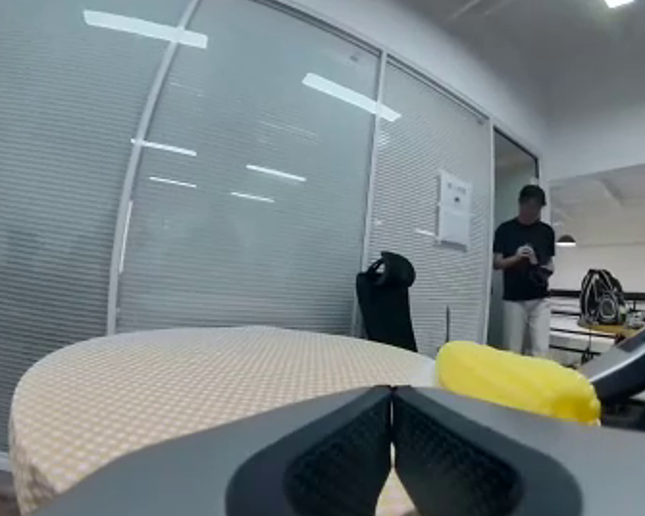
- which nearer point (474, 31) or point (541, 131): point (474, 31)
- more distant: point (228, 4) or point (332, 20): point (332, 20)
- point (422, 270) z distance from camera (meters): 1.64
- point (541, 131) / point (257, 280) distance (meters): 3.06
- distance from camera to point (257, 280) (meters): 1.26
